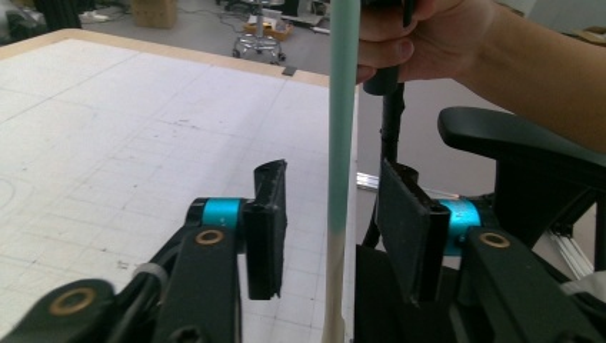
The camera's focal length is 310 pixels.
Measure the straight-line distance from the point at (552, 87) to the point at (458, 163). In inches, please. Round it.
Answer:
55
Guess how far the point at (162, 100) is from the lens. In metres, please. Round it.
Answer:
0.40
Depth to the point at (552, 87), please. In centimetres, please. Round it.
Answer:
25
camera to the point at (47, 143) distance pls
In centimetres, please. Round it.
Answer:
30
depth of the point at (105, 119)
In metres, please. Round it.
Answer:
0.35
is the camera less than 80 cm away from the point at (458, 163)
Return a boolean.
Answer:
false
